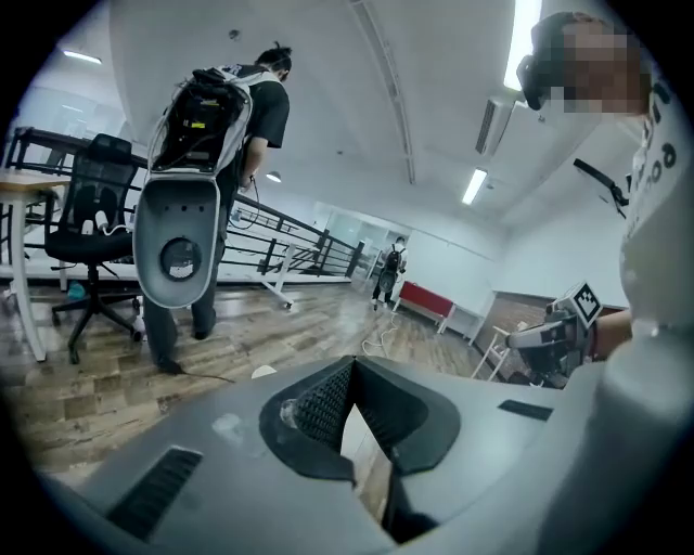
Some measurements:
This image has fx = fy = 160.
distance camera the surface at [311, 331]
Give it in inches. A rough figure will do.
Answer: 62 inches.
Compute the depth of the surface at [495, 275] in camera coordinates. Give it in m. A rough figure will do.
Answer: 3.25 meters.
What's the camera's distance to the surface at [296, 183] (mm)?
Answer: 5154 millimeters.
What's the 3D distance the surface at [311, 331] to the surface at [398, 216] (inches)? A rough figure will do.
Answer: 154 inches.
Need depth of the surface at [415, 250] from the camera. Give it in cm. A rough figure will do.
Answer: 412 centimeters.
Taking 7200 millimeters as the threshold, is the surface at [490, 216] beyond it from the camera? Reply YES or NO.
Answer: NO.
